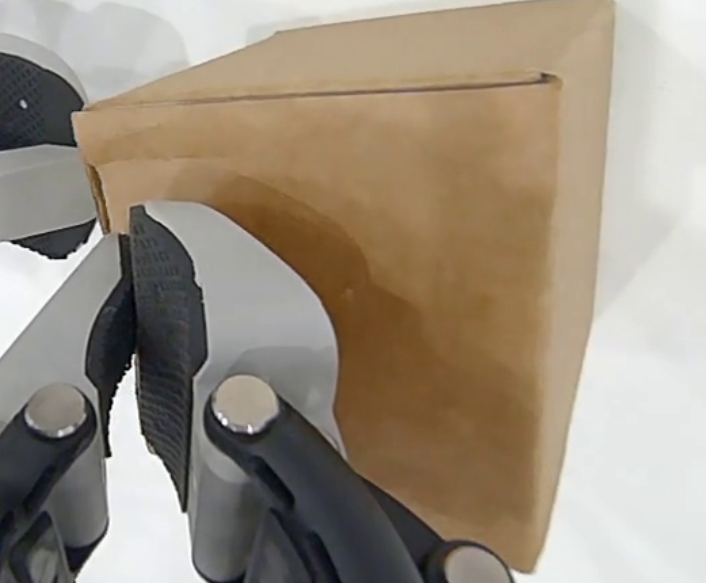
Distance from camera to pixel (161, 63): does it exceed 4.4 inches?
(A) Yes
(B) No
A
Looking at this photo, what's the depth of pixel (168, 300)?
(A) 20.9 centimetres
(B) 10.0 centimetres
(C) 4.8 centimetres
B
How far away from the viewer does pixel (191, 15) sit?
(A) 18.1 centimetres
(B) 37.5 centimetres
A
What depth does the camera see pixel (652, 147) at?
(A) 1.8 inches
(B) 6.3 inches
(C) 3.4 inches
B
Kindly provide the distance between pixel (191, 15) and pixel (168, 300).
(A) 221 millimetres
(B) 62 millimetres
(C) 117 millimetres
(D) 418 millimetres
C
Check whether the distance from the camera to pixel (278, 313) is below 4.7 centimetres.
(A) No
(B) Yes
A
